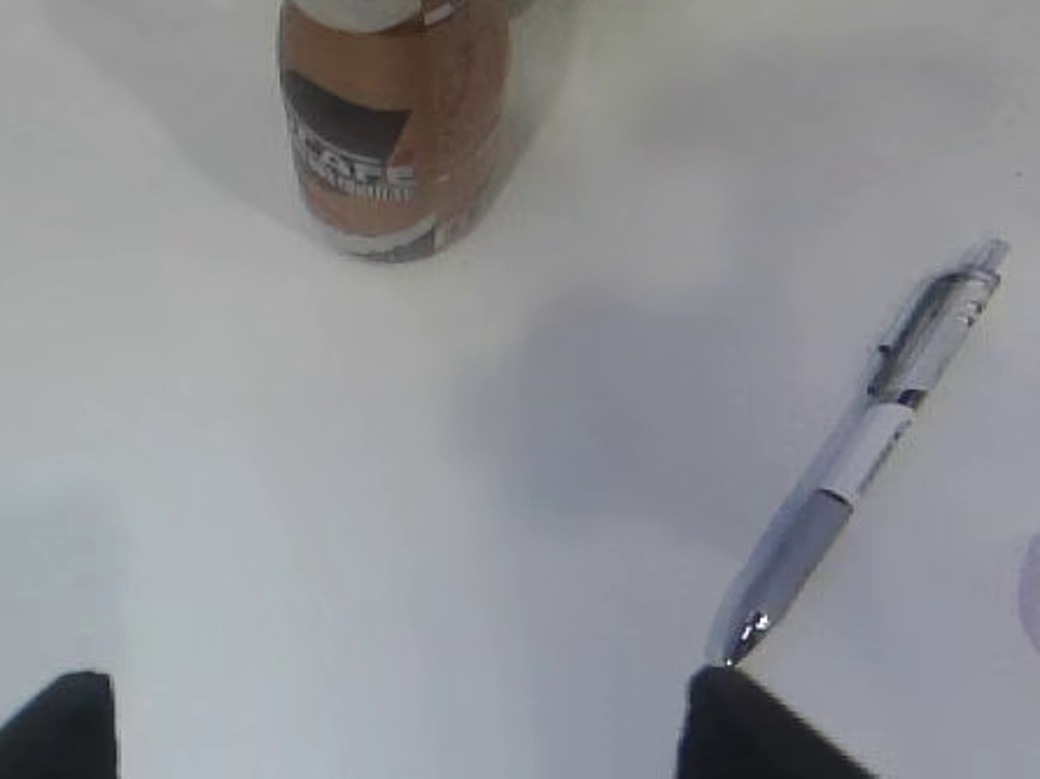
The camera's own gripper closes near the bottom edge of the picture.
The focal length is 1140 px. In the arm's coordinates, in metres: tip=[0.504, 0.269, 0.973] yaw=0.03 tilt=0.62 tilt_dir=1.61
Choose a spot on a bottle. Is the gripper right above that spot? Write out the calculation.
Bottle: pixel (392, 43)
Where the gripper would land: (392, 745)
Offset right in the picture ≈ -0.001 m
Offset up in the picture ≈ 0.147 m
Picture right, in the arm's axes = (cos(yaw), sin(yaw)) = (cos(0.03), sin(0.03)) = (1.000, 0.030)
Picture up, in the arm's axes = (-sin(yaw), cos(yaw)) = (-0.030, 1.000)
Move = offset right * picture right + offset up * picture up = -0.001 * (1.000, 0.030) + 0.147 * (-0.030, 1.000) = (-0.005, 0.147) m
Goal = tip + move = (0.504, 0.269) + (-0.005, 0.147) = (0.499, 0.416) m
Length of the move = sqrt((-0.005)^2 + 0.147^2) = 0.147 m
Lined up (within 0.02 m)? 0.147 >= 0.02, so no
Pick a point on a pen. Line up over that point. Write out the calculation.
Pen: pixel (926, 337)
Where the gripper would land: (392, 745)
Offset right in the picture ≈ 0.153 m
Offset up in the picture ≈ 0.115 m
Picture right, in the arm's axes = (cos(yaw), sin(yaw)) = (cos(0.03), sin(0.03)) = (1.000, 0.030)
Picture up, in the arm's axes = (-sin(yaw), cos(yaw)) = (-0.030, 1.000)
Move = offset right * picture right + offset up * picture up = 0.153 * (1.000, 0.030) + 0.115 * (-0.030, 1.000) = (0.150, 0.120) m
Goal = tip + move = (0.504, 0.269) + (0.150, 0.120) = (0.654, 0.389) m
Length of the move = sqrt(0.150^2 + 0.120^2) = 0.192 m
Lined up before moving (within 0.02 m)? 0.192 >= 0.02, so no
